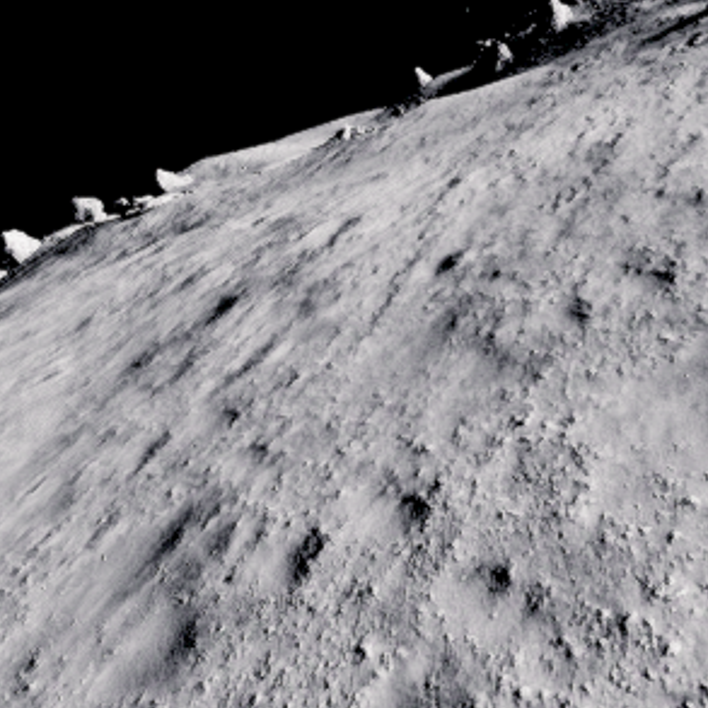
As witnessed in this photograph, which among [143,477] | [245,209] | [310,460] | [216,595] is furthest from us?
[245,209]

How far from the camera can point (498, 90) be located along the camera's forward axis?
105 ft

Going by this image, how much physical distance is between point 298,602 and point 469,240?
25.1 ft

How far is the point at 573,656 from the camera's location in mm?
5273

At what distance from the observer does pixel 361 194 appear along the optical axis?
2213 centimetres

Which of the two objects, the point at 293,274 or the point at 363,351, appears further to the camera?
the point at 293,274

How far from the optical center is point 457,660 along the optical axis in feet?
18.8

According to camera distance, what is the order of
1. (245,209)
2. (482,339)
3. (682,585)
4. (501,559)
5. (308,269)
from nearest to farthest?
(682,585)
(501,559)
(482,339)
(308,269)
(245,209)

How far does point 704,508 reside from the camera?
569 centimetres

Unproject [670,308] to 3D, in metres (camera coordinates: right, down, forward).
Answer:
(3.49, -0.51, 8.18)

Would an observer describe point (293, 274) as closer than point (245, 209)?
Yes

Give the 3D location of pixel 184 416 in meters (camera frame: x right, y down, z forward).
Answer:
(-2.27, 0.75, 11.56)

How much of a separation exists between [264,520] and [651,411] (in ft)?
12.9

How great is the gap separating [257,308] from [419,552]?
8660 millimetres

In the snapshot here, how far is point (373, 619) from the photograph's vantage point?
21.1 ft

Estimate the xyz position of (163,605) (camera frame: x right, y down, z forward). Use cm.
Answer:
(-165, 216, 789)

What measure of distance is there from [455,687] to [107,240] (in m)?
37.6

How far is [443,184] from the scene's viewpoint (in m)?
17.9

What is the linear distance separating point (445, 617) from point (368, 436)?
298cm

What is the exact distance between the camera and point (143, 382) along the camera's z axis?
44.0ft

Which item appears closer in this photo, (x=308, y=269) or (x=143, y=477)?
(x=143, y=477)

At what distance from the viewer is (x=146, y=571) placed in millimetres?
8514

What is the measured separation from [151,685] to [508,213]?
9231 mm
